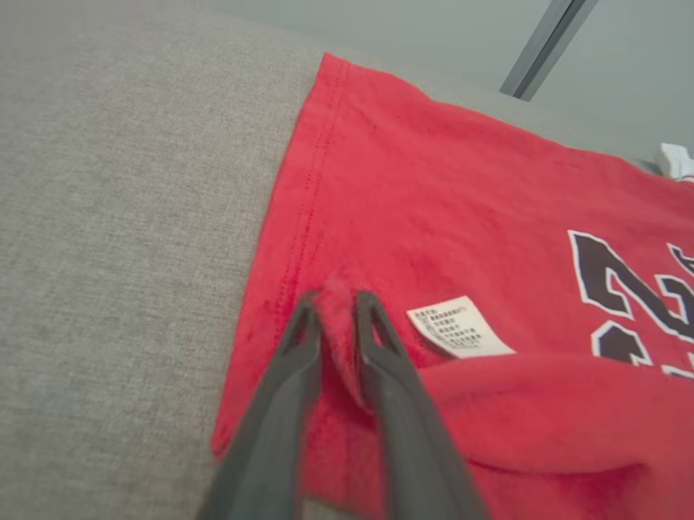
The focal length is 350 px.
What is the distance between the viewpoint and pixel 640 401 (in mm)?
111

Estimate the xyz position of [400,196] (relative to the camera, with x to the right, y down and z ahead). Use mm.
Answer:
(25, -29, 166)

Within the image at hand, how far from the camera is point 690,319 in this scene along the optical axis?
6.42 inches

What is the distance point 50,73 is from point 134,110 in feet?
0.174

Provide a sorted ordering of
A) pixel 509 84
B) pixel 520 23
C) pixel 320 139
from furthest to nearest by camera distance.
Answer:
1. pixel 509 84
2. pixel 520 23
3. pixel 320 139

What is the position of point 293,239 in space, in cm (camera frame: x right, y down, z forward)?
(-2.0, -0.7, 13.3)

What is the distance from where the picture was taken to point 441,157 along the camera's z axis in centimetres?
19.5

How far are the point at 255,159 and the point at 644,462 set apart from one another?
17.7 cm

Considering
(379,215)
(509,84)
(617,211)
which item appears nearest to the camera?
(379,215)

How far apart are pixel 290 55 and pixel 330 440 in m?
0.243

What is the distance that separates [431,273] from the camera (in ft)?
0.459

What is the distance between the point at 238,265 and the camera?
0.125 metres

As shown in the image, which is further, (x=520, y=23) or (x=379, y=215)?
(x=520, y=23)

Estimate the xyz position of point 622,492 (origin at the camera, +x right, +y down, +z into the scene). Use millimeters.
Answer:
(82, 69, 98)

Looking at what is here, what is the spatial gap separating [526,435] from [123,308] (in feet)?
0.422

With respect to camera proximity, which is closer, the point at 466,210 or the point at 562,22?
the point at 466,210

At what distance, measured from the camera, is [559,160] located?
222mm

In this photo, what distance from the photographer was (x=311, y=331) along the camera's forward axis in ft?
0.289

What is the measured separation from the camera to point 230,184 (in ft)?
0.484

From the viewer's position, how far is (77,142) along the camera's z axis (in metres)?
0.143

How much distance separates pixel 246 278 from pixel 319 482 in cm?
6.8

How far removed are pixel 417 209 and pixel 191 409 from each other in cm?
11.9

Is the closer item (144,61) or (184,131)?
(184,131)
